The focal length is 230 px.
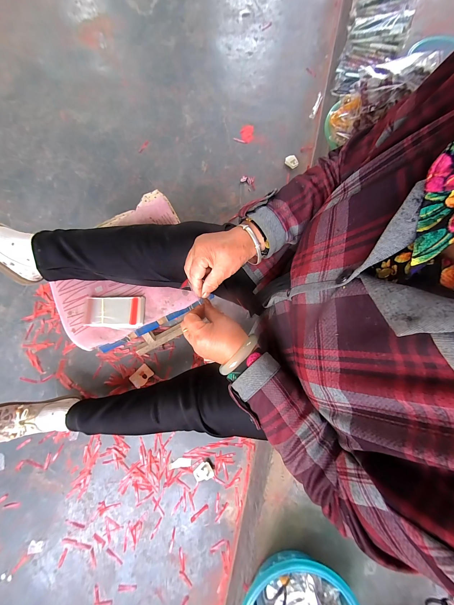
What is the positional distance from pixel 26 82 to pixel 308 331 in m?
1.704

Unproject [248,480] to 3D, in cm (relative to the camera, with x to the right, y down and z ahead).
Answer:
(6.4, 53.5, 67.6)

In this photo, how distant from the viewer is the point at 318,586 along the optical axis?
0.438 metres

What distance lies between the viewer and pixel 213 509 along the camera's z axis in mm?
665

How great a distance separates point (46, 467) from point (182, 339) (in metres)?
0.561

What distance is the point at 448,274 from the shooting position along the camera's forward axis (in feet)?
0.489

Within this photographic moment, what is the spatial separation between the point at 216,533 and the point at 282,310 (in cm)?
74.6

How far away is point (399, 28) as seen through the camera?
2.095ft

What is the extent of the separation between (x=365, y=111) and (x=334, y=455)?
0.719m

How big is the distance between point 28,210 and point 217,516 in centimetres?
125.7

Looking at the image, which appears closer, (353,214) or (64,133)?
(353,214)

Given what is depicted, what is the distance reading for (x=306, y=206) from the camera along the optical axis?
327mm

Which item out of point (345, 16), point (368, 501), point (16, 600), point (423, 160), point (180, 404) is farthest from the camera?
point (345, 16)

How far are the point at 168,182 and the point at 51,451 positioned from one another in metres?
0.993

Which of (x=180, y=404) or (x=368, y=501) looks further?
(x=180, y=404)

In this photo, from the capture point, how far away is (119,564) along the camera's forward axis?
25.31 inches

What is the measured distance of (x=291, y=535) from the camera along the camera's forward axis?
500 millimetres

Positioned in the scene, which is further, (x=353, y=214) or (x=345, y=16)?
(x=345, y=16)

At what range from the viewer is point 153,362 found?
749mm

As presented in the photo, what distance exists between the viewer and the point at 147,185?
0.886 meters

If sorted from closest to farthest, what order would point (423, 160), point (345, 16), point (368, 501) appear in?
point (423, 160)
point (368, 501)
point (345, 16)

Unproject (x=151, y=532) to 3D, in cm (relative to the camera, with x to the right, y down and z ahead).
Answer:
(-22.1, 67.2, 65.8)

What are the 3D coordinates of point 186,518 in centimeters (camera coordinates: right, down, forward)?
(-12.1, 63.6, 66.4)
